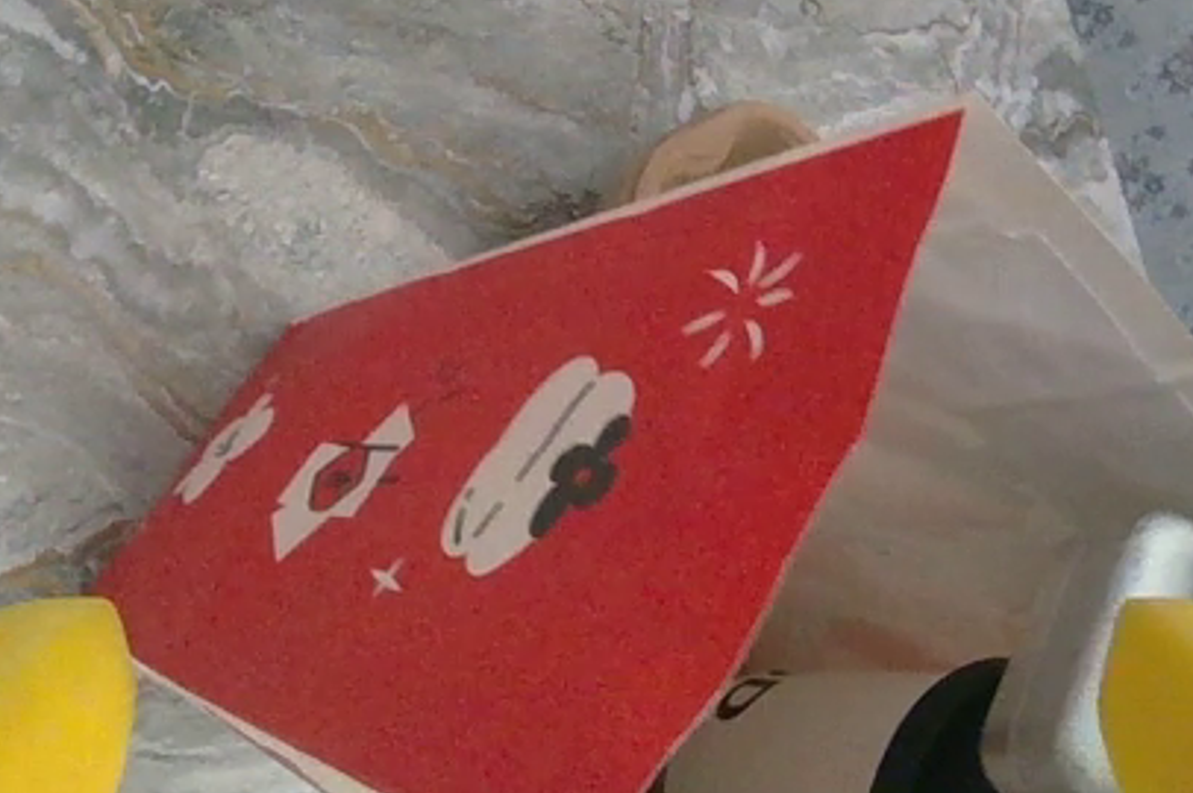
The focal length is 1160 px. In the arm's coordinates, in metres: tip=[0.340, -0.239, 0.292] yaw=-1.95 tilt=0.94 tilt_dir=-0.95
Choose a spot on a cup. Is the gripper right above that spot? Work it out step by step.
Cup: pixel (821, 791)
Where the gripper would land: (11, 611)
Error right in the picture ≈ 0.149 m
Error up in the picture ≈ -0.038 m
Picture right, in the arm's axes = (cos(yaw), sin(yaw)) = (cos(-1.95), sin(-1.95)) = (-0.370, -0.929)
Picture up, in the arm's axes = (-sin(yaw), cos(yaw)) = (0.929, -0.370)
Move = error right × picture right + error up × picture up = 0.149 × (-0.370, -0.929) + (-0.038) × (0.929, -0.370) = (-0.090, -0.124) m
Target = tip + move = (0.340, -0.239) + (-0.090, -0.124) = (0.250, -0.363) m
Length of the move = √((-0.090)² + (-0.124)²) = 0.153 m
Lined up (within 0.02 m)? 0.153 ≥ 0.02, so no
